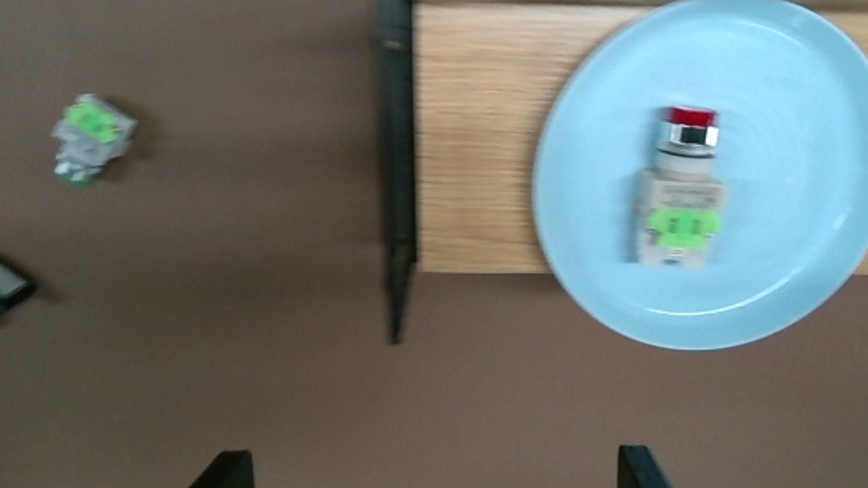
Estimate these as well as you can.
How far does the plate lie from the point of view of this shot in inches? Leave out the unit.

13.3

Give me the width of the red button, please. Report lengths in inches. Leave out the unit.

1.6

